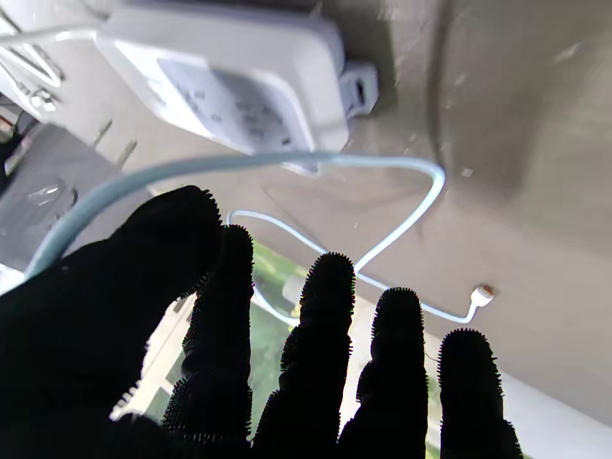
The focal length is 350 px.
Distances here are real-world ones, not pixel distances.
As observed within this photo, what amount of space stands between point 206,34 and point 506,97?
0.095 meters

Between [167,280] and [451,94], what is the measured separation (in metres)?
0.096

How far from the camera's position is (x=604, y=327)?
0.180 m

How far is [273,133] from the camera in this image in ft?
0.419

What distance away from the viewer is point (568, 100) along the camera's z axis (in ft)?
0.294

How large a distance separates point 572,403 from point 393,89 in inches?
15.64

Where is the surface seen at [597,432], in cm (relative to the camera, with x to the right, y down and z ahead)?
(29.7, 20.7, 35.7)

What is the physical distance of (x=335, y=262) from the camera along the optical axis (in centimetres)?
13.4

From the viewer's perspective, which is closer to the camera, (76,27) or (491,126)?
(491,126)

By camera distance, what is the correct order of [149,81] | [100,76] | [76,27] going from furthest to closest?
[100,76], [76,27], [149,81]

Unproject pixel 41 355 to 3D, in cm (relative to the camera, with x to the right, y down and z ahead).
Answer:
(-3.9, 1.9, 4.9)

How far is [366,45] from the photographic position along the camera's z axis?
109 mm

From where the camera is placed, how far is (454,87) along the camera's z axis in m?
0.105

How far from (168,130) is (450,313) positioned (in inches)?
12.03

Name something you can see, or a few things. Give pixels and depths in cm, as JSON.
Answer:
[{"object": "small free plug", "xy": [482, 294], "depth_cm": 22.0}]

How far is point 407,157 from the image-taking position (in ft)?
0.483

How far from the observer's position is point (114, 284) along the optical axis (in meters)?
0.060

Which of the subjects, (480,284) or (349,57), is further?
(480,284)
